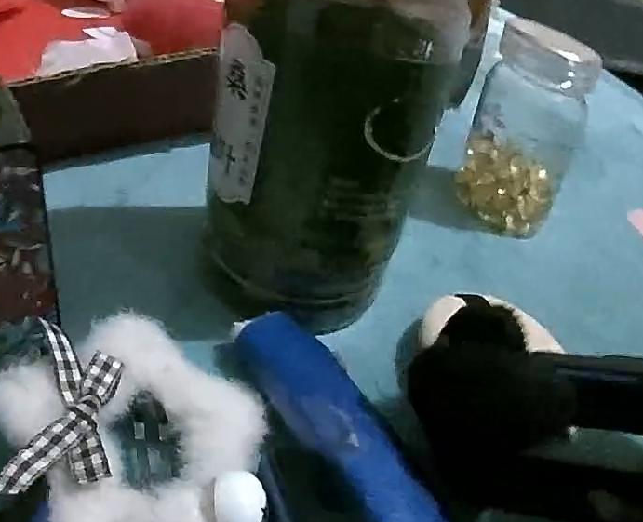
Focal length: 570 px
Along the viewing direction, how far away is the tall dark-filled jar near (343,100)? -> 0.116 m.
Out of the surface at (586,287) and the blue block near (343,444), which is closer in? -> The blue block near (343,444).
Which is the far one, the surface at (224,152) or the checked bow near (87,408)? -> The surface at (224,152).
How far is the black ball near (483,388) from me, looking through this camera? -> 0.113 m.
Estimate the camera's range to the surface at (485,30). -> 0.279 m.
